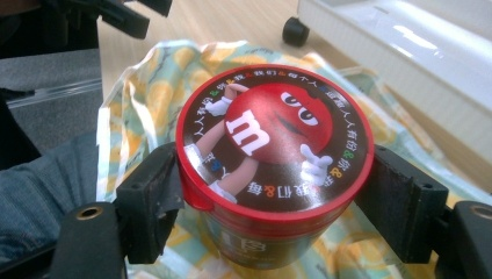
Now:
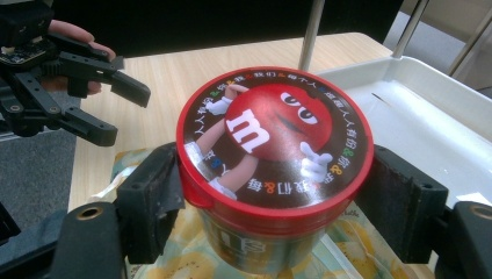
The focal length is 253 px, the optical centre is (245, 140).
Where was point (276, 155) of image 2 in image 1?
moved
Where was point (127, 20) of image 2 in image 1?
out of view
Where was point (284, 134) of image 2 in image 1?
moved
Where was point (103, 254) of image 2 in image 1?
on the gripper
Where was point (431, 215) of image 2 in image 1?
on the gripper
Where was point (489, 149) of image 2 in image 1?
[480, 42]
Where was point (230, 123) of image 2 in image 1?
moved
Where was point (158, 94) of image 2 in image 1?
[170, 20]
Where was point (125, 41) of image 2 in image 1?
out of view
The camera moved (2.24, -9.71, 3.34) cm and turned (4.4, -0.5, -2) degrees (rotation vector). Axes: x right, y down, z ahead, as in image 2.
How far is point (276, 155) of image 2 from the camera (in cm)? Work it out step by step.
Match in image 1: it moved, so can't triangulate
Depth by eye ≈ 7.8 cm
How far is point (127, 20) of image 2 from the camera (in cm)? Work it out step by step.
Match in image 1: out of view, so can't triangulate
Depth by eye ≈ 72.7 cm
